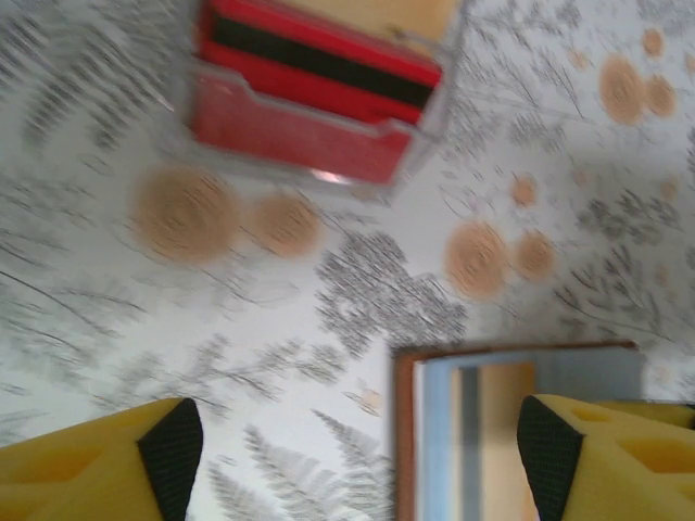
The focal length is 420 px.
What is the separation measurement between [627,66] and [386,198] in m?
0.217

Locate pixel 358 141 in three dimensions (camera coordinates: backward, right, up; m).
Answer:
(-0.167, 0.003, 0.047)

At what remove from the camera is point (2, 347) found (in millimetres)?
144

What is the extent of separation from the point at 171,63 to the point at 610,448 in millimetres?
190

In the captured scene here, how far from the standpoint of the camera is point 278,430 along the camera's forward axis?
18.1 cm

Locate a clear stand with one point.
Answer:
(315,136)

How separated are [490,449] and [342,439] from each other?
0.251 ft

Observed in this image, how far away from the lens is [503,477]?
0.695 ft

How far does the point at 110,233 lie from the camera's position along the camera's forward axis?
0.159 m

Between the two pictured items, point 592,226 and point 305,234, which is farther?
point 592,226

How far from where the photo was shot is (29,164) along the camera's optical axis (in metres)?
0.150

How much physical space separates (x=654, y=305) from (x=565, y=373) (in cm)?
11.4

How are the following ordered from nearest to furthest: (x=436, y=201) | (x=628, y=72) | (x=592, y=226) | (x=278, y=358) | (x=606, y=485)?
(x=606, y=485) → (x=278, y=358) → (x=436, y=201) → (x=592, y=226) → (x=628, y=72)

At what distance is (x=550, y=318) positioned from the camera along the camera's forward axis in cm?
24.7

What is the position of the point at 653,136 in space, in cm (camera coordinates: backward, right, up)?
(-29.6, 21.4, 8.8)

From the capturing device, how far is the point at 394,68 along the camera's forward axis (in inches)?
6.24

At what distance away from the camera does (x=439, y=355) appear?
0.210 m

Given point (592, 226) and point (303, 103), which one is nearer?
point (303, 103)
